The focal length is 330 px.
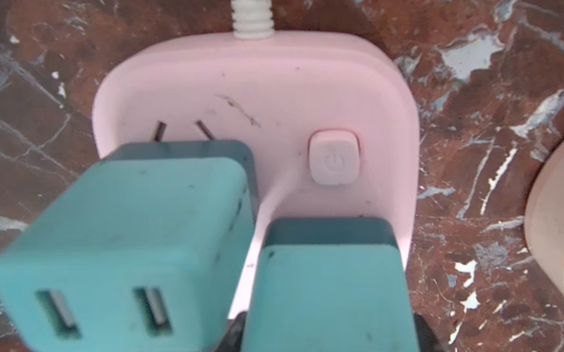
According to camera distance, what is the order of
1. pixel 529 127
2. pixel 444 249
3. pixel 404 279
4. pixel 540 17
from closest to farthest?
pixel 404 279 → pixel 540 17 → pixel 529 127 → pixel 444 249

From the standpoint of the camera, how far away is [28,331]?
0.07 meters

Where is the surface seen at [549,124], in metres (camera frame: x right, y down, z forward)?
(0.108, -0.019, 0.121)

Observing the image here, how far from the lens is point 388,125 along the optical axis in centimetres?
9.3

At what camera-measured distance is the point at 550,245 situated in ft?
0.41

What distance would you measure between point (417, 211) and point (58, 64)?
153mm

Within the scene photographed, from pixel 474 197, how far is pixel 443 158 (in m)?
0.03

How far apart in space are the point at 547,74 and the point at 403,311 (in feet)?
0.34

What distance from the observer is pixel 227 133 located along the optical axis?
98mm

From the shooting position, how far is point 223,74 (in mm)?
91

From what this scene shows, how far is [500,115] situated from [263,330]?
11.4 cm

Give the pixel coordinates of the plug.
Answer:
[328, 300]

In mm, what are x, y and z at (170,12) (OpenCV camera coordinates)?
(-38, -53, 116)

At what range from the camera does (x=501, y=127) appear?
12.4cm

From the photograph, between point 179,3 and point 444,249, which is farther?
point 444,249

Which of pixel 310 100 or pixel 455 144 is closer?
pixel 310 100

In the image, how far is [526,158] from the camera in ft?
0.42

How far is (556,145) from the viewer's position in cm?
12.5
